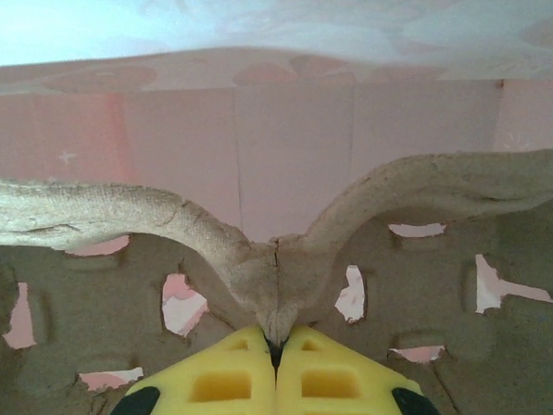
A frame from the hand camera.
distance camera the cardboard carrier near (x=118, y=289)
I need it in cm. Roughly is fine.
The cardboard carrier near (x=118, y=289) sits about 12 cm away.
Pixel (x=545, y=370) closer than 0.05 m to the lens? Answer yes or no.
no
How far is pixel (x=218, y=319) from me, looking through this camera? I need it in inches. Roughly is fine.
Looks like 4 in.
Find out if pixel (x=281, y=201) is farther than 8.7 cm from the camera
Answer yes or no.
yes
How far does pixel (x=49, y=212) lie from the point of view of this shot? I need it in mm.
Roughly 81 mm from the viewpoint.
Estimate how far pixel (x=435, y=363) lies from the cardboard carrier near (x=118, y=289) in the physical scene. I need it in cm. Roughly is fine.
About 11 cm.
